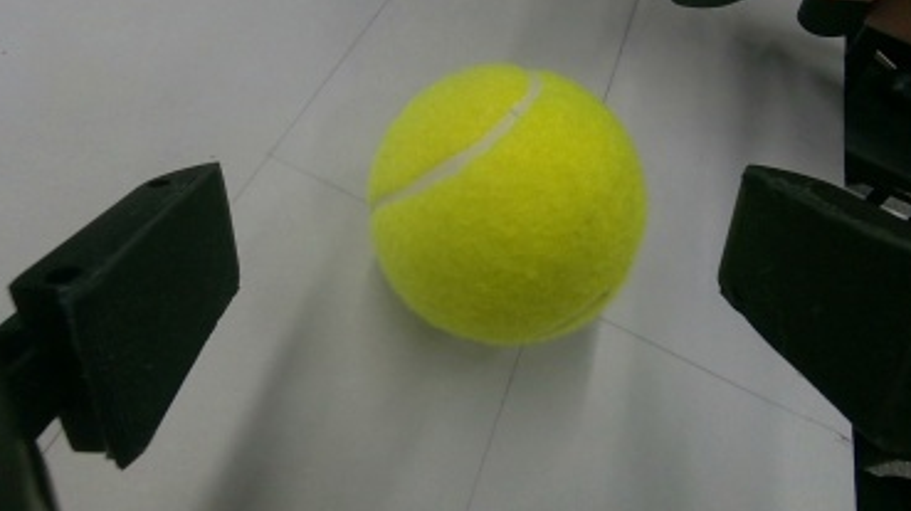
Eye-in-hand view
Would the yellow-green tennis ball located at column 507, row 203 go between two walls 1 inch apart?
no
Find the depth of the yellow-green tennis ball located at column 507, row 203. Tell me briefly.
Looks like 4.1 inches.
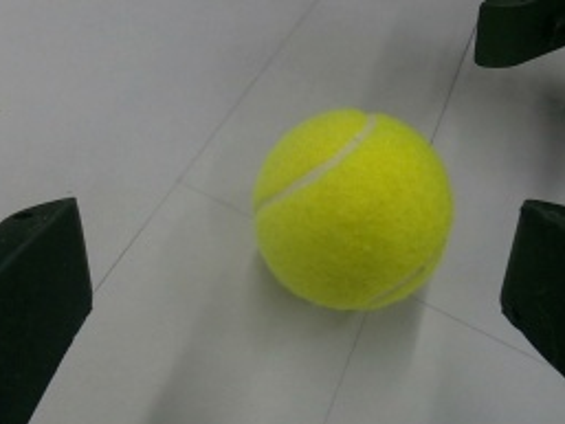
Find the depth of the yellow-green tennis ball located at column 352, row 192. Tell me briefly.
Looks like 5.4 inches.
